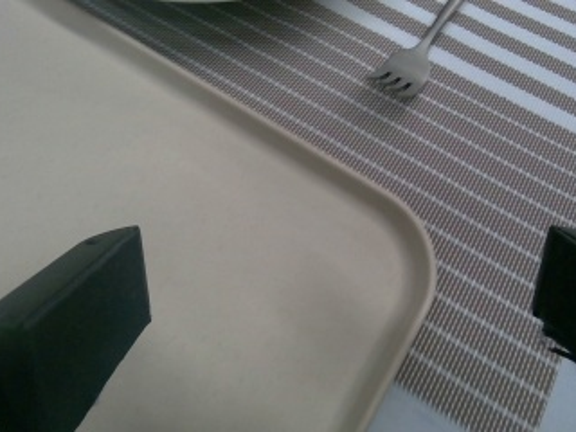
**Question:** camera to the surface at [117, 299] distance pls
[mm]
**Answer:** About 79 mm.

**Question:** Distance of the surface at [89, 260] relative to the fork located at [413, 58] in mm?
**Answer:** About 183 mm.

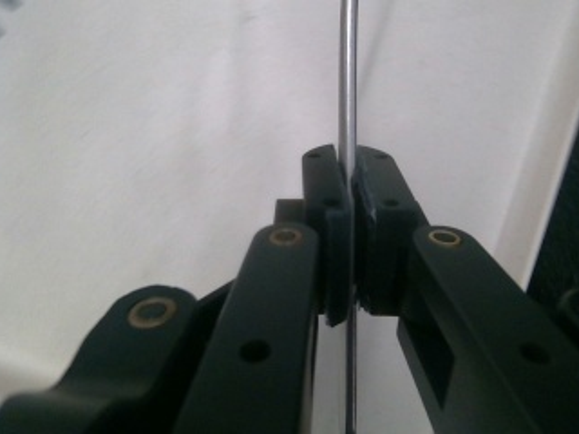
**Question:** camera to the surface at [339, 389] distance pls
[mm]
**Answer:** About 142 mm.

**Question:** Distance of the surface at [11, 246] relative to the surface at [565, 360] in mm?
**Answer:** About 161 mm.

